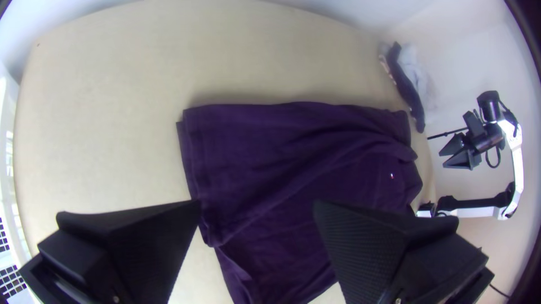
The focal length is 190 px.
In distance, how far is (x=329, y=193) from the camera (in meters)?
0.306

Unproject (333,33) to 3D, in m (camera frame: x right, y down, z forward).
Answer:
(0.210, -0.334, 0.424)

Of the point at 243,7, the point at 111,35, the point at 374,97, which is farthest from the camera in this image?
the point at 374,97

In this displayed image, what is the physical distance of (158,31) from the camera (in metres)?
0.240

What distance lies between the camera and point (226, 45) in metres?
0.284

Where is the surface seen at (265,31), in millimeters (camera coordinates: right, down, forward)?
(16, -244, 324)

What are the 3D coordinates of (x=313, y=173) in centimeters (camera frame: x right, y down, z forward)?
(7.9, 2.5, 26.2)

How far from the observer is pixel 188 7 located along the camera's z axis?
269 mm

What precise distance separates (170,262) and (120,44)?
0.318m

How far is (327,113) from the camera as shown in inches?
12.15

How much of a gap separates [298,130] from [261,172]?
3.53 inches

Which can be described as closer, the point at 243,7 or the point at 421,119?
the point at 243,7

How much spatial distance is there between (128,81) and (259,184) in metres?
0.233

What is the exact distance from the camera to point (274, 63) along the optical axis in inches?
12.37

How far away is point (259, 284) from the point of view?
0.752 ft

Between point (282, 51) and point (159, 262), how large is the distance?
1.214ft

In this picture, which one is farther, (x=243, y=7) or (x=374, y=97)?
(x=374, y=97)

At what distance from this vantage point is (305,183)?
0.256 m

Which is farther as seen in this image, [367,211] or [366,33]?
[366,33]

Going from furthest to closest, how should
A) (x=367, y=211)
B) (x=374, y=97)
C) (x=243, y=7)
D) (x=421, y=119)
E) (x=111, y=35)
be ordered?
(x=421, y=119) > (x=374, y=97) > (x=243, y=7) > (x=111, y=35) > (x=367, y=211)

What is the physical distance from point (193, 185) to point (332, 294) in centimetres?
32.5

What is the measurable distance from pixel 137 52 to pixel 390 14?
1118 mm

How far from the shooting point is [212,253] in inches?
8.76
